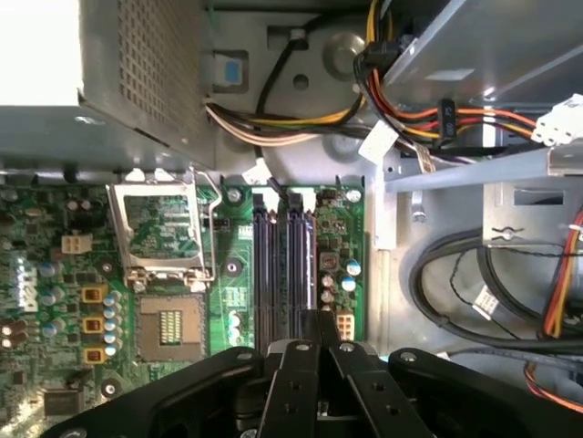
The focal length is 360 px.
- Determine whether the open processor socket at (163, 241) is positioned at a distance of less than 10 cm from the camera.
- no
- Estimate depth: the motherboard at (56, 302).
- approximately 21 cm
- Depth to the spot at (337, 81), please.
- approximately 23 cm
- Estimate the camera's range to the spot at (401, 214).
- approximately 23 cm
